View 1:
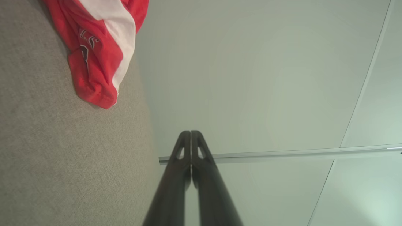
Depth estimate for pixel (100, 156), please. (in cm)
22.6
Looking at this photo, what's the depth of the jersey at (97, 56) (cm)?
18.0
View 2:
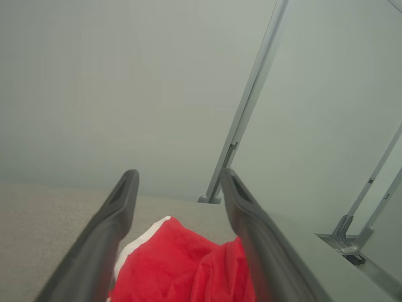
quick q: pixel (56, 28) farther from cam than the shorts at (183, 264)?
yes
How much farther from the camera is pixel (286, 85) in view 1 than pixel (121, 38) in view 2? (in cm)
20.0
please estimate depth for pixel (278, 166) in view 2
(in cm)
99.6
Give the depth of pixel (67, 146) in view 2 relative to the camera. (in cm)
63.3
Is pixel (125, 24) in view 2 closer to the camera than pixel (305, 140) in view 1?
yes
